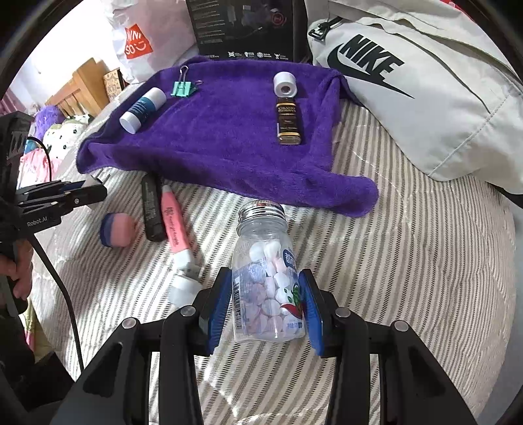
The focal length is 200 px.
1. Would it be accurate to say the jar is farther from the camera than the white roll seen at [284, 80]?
no
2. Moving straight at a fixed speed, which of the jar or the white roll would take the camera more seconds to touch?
the white roll
